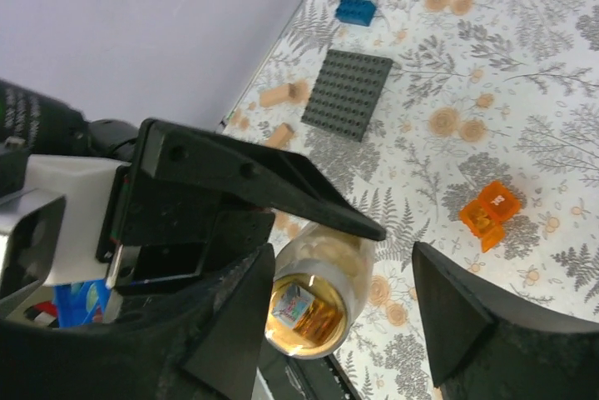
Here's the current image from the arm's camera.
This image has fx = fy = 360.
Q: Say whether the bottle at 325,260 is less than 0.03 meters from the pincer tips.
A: yes
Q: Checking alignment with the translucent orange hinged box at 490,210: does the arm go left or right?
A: right
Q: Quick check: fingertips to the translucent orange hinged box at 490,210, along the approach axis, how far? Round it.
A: 17 centimeters
